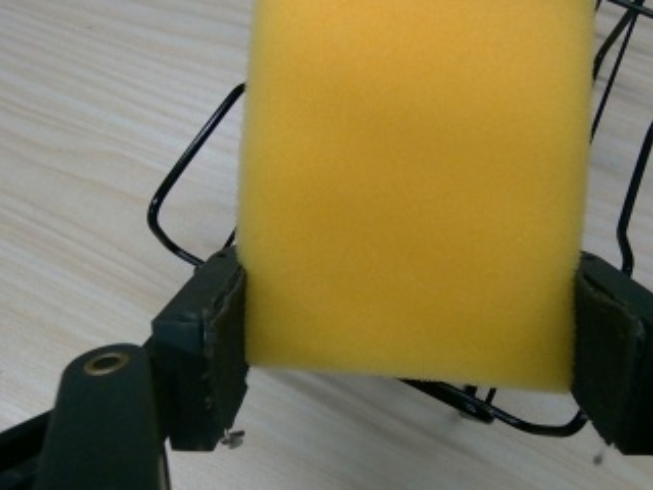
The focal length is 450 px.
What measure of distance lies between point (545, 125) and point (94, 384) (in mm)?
84

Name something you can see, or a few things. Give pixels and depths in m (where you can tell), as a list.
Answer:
- black wire basket (641,131)
- yellow sponge (417,192): 0.081 m

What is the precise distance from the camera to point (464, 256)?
80 millimetres

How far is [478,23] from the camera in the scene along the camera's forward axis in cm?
7.8

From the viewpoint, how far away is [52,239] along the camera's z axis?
21.3 cm

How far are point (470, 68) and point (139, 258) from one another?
6.79 inches

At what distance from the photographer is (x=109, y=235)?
211 mm

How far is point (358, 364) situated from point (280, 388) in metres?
0.105

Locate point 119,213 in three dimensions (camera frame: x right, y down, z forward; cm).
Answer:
(-9.6, -1.5, 21.5)

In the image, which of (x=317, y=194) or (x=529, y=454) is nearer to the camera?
(x=317, y=194)

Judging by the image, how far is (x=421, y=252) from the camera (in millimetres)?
81

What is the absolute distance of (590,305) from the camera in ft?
0.248

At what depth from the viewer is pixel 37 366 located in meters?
0.193

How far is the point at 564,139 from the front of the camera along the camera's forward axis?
77 mm

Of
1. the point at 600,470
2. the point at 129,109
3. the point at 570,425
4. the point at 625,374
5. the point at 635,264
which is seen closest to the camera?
the point at 625,374

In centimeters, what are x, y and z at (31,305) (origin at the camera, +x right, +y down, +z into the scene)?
(-12.8, 2.6, 20.3)

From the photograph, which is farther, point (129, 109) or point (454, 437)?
point (129, 109)
